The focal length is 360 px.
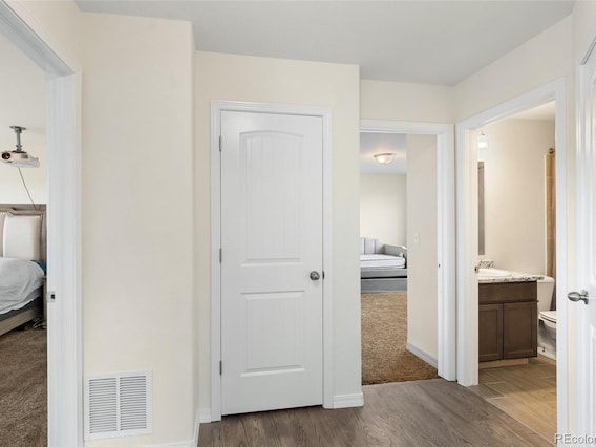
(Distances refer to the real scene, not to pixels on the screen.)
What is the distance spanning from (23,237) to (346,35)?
9.64 feet

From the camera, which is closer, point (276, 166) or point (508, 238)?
point (276, 166)

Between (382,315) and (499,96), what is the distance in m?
3.38

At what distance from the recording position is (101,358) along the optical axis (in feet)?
6.29

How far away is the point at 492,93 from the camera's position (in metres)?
2.65

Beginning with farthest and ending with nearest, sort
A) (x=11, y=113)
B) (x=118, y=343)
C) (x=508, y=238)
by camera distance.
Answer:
1. (x=508, y=238)
2. (x=11, y=113)
3. (x=118, y=343)

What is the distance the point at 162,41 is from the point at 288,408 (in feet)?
8.04

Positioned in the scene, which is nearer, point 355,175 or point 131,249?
point 131,249

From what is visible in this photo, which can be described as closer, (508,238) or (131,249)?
(131,249)

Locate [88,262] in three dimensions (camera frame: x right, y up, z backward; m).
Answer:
(-1.12, -0.21, -1.90)

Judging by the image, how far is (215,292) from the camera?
2.40 m

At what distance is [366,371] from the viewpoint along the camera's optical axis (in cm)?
318

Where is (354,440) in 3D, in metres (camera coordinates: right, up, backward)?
(0.33, -1.29, -2.18)

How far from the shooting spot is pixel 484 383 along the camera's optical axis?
9.81ft

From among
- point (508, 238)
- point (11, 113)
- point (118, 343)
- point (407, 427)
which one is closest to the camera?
point (118, 343)

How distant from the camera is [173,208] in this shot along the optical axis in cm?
201

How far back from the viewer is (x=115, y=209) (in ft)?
6.36

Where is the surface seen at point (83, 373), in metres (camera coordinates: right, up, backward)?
(-1.14, -0.79, -1.89)

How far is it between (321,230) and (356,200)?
33cm

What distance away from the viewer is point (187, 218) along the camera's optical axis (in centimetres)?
203

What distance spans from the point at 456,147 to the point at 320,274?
158 centimetres

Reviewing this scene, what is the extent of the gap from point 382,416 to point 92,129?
2.52 meters

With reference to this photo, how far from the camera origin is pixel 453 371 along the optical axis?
3.05 metres
